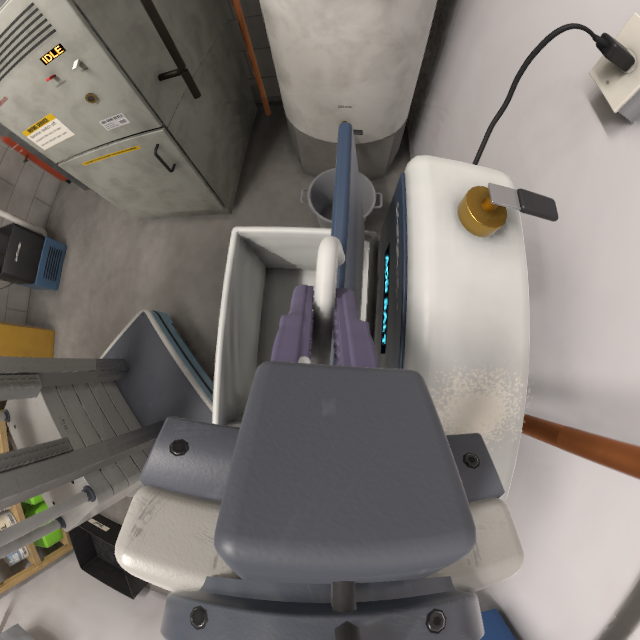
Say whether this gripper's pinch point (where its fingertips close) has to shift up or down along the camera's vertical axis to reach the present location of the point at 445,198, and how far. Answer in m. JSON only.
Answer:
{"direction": "up", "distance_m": 0.092}

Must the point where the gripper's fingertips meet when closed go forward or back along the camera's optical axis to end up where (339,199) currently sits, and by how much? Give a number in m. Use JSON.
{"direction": "forward", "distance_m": 0.024}

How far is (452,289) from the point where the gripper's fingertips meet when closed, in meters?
0.108

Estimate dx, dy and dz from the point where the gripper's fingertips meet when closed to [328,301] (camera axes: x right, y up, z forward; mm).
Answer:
(2, -3, -23)

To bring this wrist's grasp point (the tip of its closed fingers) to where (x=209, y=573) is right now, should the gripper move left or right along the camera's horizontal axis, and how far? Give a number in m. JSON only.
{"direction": "left", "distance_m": 0.020}

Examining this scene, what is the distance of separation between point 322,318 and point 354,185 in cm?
14.6

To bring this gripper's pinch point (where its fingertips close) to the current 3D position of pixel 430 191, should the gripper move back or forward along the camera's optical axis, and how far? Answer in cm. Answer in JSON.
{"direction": "forward", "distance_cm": 4.8}

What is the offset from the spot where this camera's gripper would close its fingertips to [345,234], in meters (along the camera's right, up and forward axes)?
(0.015, 0.046, 0.021)

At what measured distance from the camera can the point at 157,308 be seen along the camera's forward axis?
1.214 m

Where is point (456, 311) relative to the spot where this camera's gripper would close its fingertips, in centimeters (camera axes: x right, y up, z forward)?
(10.3, -0.5, 3.5)

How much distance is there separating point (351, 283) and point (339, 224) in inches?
2.28

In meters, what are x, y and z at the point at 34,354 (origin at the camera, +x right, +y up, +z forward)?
(-1.659, -0.201, 1.072)

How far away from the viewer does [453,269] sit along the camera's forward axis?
207mm

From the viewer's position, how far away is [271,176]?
1.255 m

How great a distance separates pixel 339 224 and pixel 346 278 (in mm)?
38

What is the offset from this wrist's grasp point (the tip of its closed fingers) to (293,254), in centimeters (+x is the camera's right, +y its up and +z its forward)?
(-5.3, 11.5, 37.6)

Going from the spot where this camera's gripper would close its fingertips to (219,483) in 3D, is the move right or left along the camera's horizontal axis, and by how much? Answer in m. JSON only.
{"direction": "left", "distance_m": 0.022}

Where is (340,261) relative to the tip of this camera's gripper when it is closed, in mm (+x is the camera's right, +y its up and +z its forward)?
(11, 25, 12)

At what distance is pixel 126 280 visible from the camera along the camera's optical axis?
124.3cm

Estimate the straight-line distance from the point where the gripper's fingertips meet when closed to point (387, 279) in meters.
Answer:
0.156
